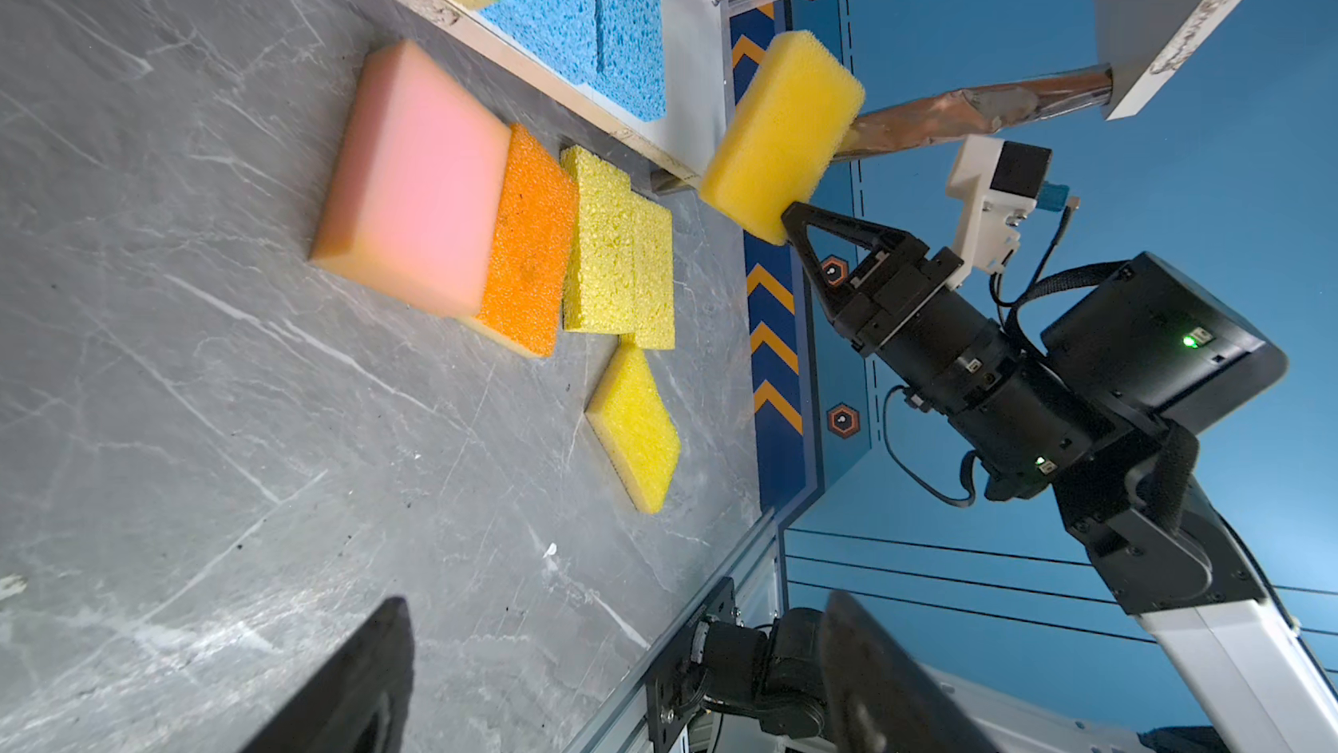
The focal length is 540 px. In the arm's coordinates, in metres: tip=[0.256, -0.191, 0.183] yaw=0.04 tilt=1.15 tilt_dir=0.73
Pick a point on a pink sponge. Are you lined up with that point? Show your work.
Pink sponge: pixel (407, 226)
Spot straight below the gripper: (167, 528)
Gap right in the image ~ 0.061 m
Gap up in the image ~ 0.109 m
Image right, in the arm's axes = (cos(yaw), sin(yaw)) = (cos(0.04), sin(0.04)) = (0.999, 0.040)
Image up, in the arm's axes = (-sin(yaw), cos(yaw)) = (-0.040, 0.999)
Move = gap right * image right + gap up * image up = 0.061 * (0.999, 0.040) + 0.109 * (-0.040, 0.999) = (0.057, 0.111) m
New position = tip + move = (0.256, -0.191) + (0.057, 0.111) = (0.313, -0.080) m
Length of the move = sqrt(0.057**2 + 0.111**2) = 0.125 m
Lined up (within 0.02 m)? 0.125 >= 0.02, so no
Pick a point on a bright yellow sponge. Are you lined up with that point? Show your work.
Bright yellow sponge: pixel (599, 283)
Spot straight below the gripper: (167, 528)
Gap right in the image ~ 0.235 m
Gap up in the image ~ 0.120 m
Image right, in the arm's axes = (cos(yaw), sin(yaw)) = (cos(0.04), sin(0.04)) = (0.999, 0.040)
Image up, in the arm's axes = (-sin(yaw), cos(yaw)) = (-0.040, 0.999)
Move = gap right * image right + gap up * image up = 0.235 * (0.999, 0.040) + 0.120 * (-0.040, 0.999) = (0.230, 0.129) m
New position = tip + move = (0.256, -0.191) + (0.230, 0.129) = (0.486, -0.062) m
Length of the move = sqrt(0.230**2 + 0.129**2) = 0.264 m
Lined up (within 0.02 m)? 0.264 >= 0.02, so no
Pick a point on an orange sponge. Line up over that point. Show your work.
Orange sponge: pixel (540, 196)
Spot straight below the gripper: (167, 528)
Gap right in the image ~ 0.160 m
Gap up in the image ~ 0.155 m
Image right, in the arm's axes = (cos(yaw), sin(yaw)) = (cos(0.04), sin(0.04)) = (0.999, 0.040)
Image up, in the arm's axes = (-sin(yaw), cos(yaw)) = (-0.040, 0.999)
Move = gap right * image right + gap up * image up = 0.160 * (0.999, 0.040) + 0.155 * (-0.040, 0.999) = (0.154, 0.161) m
New position = tip + move = (0.256, -0.191) + (0.154, 0.161) = (0.410, -0.030) m
Length of the move = sqrt(0.154**2 + 0.161**2) = 0.223 m
Lined up to begin with (within 0.02 m)? 0.223 >= 0.02, so no
